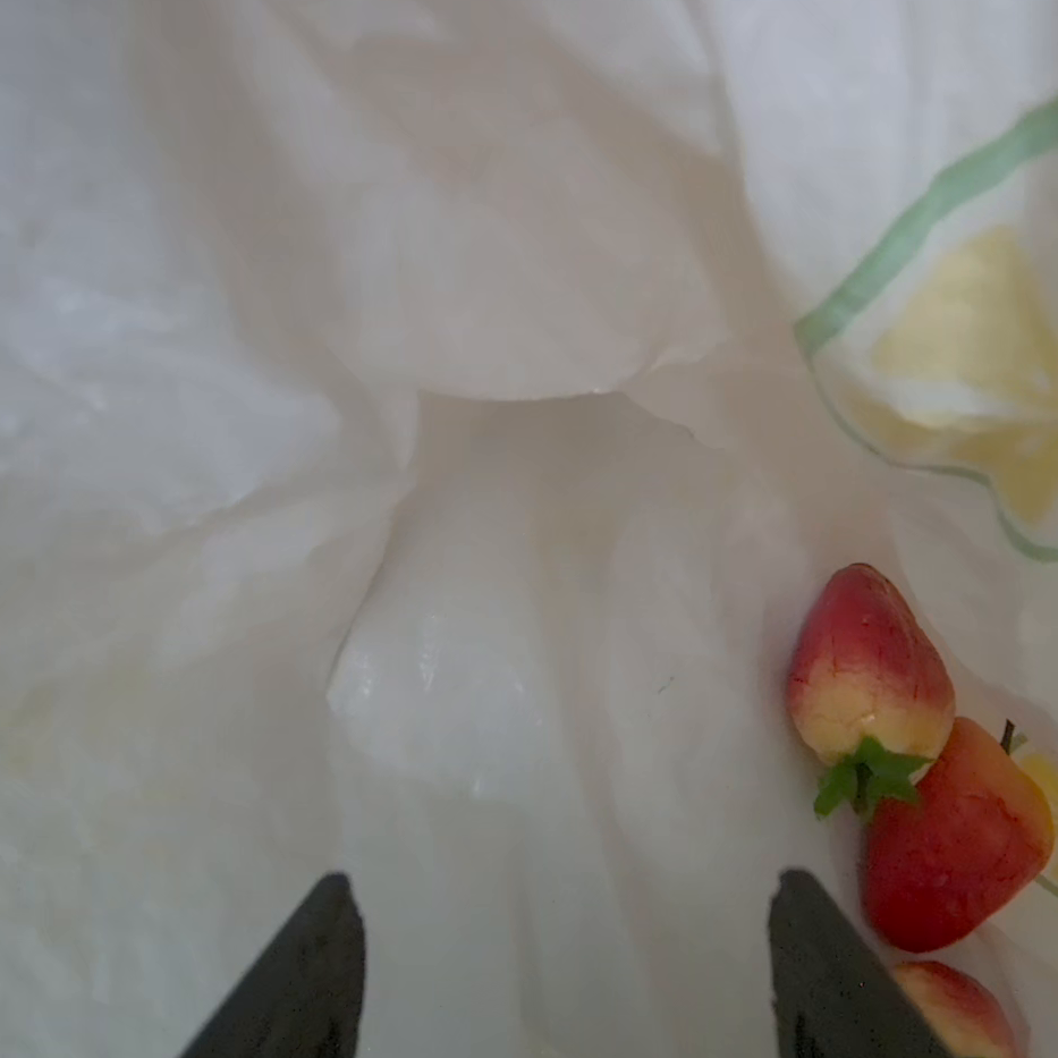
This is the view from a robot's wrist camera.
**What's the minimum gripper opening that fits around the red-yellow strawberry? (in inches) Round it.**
2 inches

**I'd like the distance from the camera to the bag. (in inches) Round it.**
8 inches

